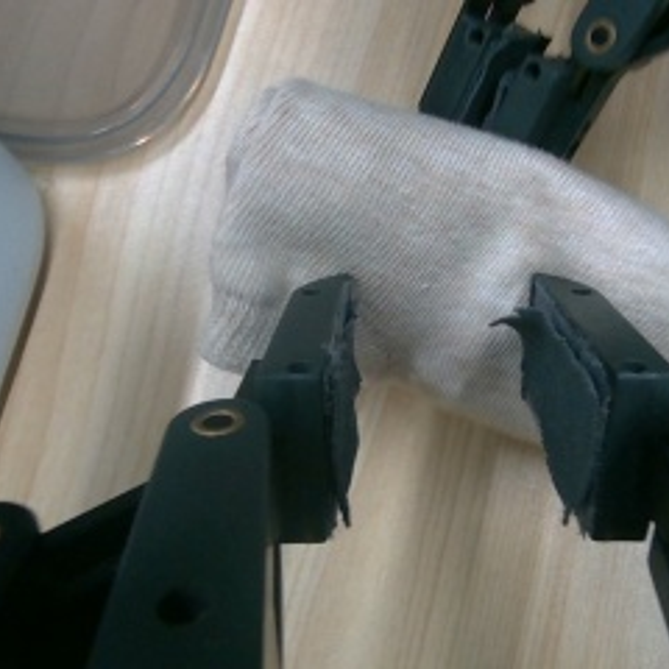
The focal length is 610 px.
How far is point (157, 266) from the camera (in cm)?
15.3
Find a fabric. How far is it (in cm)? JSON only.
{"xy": [383, 196], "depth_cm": 10.5}
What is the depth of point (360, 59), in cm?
16.2
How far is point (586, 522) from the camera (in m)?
0.081
